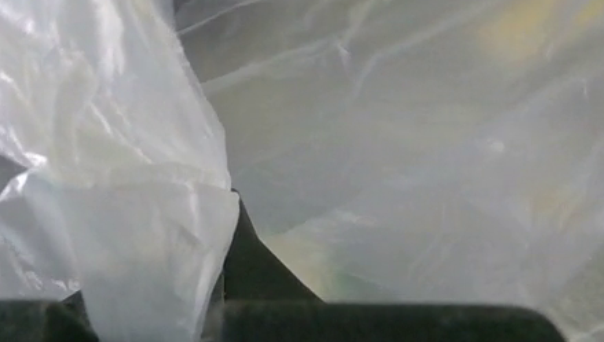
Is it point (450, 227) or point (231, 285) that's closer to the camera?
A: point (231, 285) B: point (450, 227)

A: point (231, 285)

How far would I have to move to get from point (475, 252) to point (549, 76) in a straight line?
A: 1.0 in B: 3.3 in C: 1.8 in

B: 3.3 in

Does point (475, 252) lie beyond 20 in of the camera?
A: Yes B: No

B: No

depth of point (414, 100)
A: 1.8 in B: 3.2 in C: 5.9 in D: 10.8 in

D: 10.8 in

